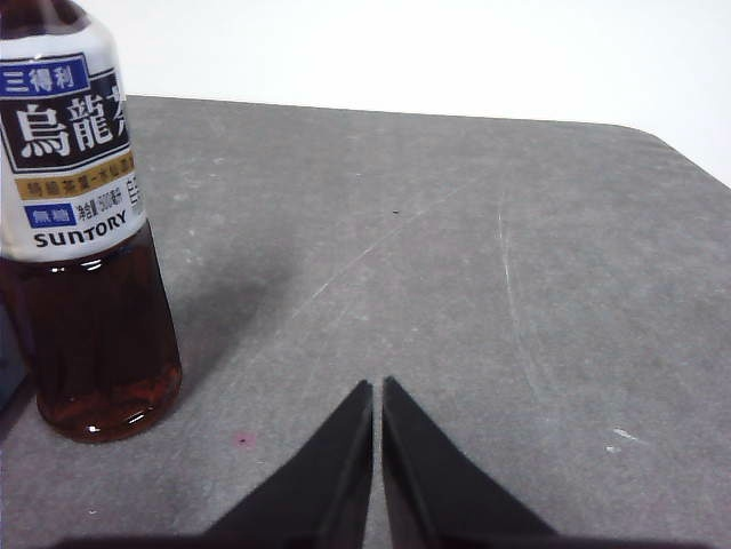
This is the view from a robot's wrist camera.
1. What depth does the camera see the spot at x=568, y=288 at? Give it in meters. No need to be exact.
Approximately 0.38m.
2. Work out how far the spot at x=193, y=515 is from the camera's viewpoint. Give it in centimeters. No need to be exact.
The spot at x=193, y=515 sits about 21cm away.
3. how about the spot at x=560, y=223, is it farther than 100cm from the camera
No
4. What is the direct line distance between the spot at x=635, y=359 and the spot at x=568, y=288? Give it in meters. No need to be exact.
Around 0.07m.
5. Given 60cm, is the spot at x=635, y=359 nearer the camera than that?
Yes
